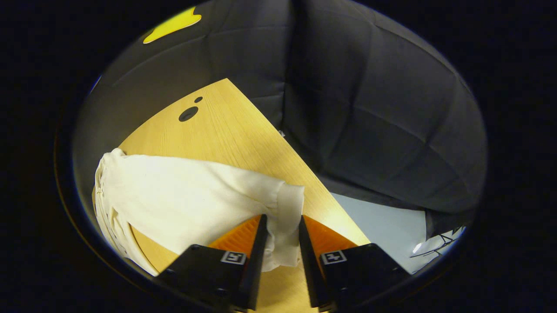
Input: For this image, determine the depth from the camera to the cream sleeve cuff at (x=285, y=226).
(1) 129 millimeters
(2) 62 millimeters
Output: (1)
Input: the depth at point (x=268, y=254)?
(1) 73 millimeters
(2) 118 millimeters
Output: (2)
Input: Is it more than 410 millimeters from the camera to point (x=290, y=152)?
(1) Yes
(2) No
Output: (2)
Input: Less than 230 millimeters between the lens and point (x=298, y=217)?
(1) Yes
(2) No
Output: (1)
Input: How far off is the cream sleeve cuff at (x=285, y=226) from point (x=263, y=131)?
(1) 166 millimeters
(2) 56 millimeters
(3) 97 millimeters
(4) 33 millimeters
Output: (1)
